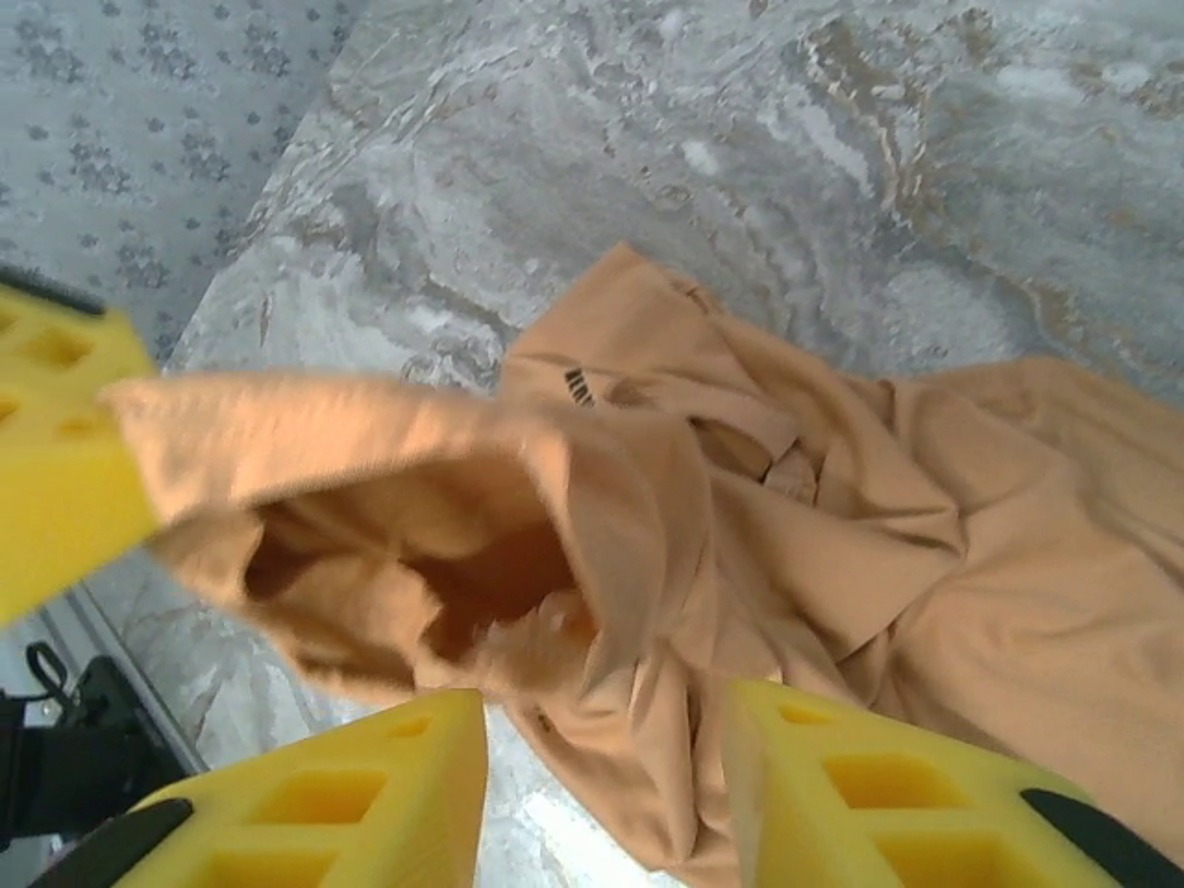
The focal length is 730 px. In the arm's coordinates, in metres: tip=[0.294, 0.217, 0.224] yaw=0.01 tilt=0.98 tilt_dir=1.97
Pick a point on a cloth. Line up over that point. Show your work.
Cloth: at (951, 526)
Spot straight below the gripper: (892, 750)
Error right in the picture: about 0.037 m
Error up in the picture: about 0.067 m
Picture right, in the arm's axes = (cos(yaw), sin(yaw)) = (cos(0.01), sin(0.01)) = (1.000, 0.010)
Picture up, in the arm's axes = (-sin(yaw), cos(yaw)) = (-0.010, 1.000)
Move = error right * picture right + error up * picture up = 0.037 * (1.000, 0.010) + 0.067 * (-0.010, 1.000) = (0.036, 0.067) m
Target = tip + move = (0.294, 0.217) + (0.036, 0.067) = (0.330, 0.284) m
Distance to move = sqrt(0.036^2 + 0.067^2) = 0.076 m
Lined up to begin with (within 0.02 m)? 0.076 >= 0.02, so no
